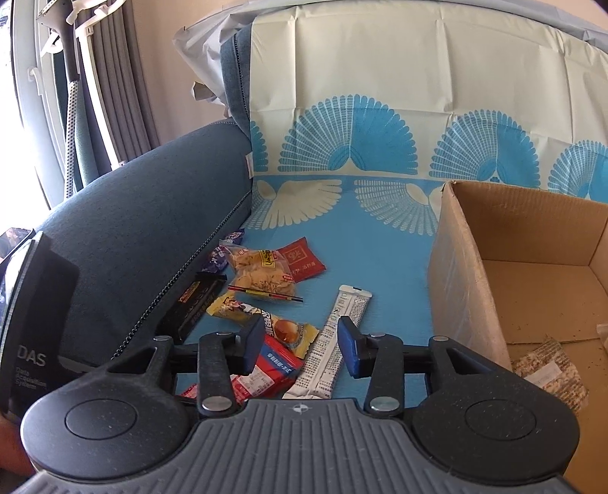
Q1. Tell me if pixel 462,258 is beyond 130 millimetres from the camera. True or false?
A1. True.

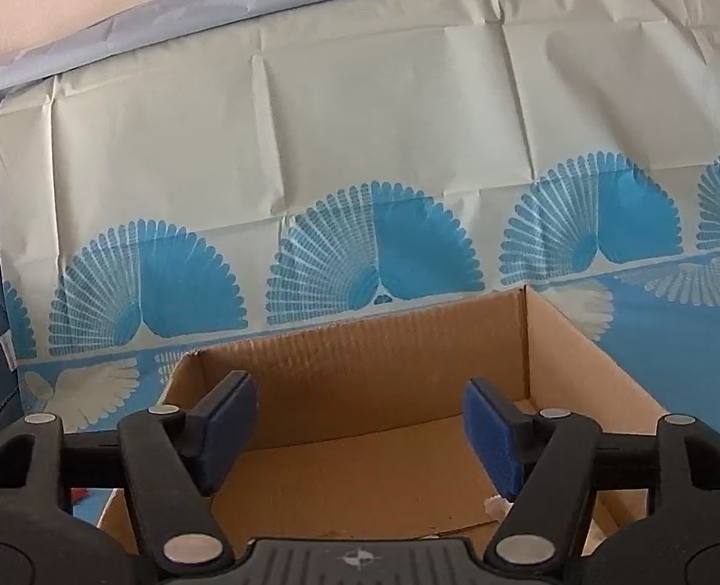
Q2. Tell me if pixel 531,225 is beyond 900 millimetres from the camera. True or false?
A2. False.

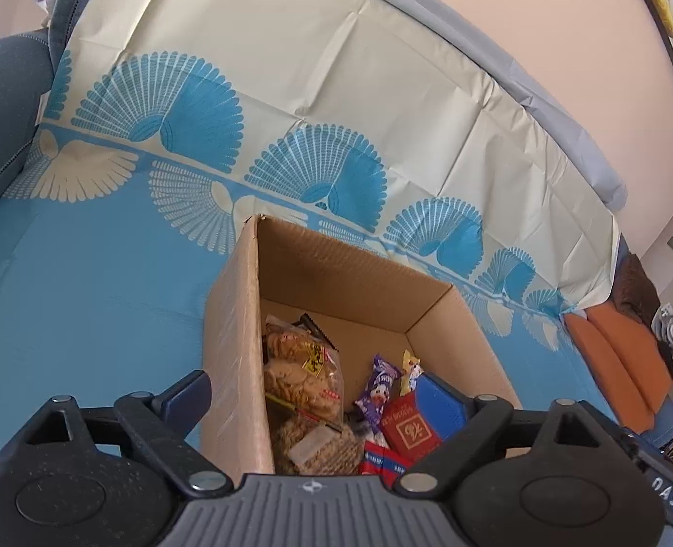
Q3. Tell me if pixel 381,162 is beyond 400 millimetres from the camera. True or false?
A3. True.

